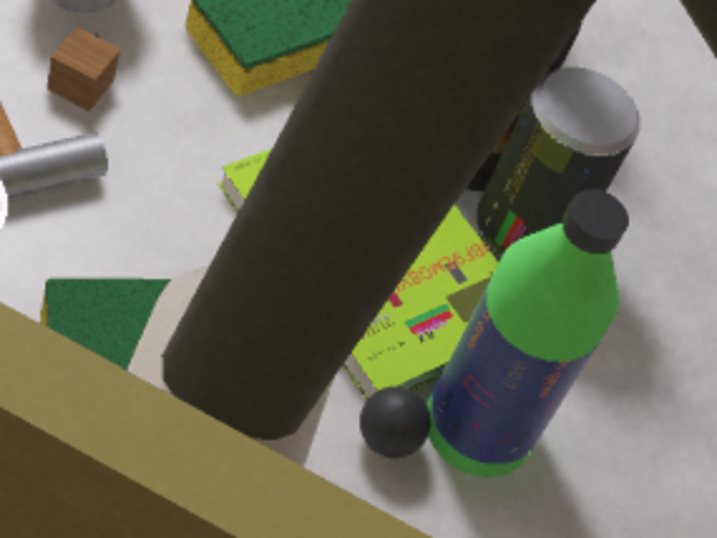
Q: Which is closer to the camera if you compare the point at (461, 209) and the point at (522, 416)?
A: The point at (522, 416)
Q: For this image, is the camera closer to the point at (589, 74) or not, when compared with the point at (469, 71)?
A: No
Q: Between the point at (469, 71) and the point at (522, 416), what's the distance?
A: Approx. 45.1 centimeters
Q: From where the camera stands, is the point at (627, 59) or the point at (290, 227) closer?
A: The point at (290, 227)
Q: Let me know the depth of the point at (446, 312).
A: Approx. 105.1 centimeters
Q: Report the point-to-point distance between the point at (589, 74) and the point at (627, 59).
A: Approx. 20.1 centimeters
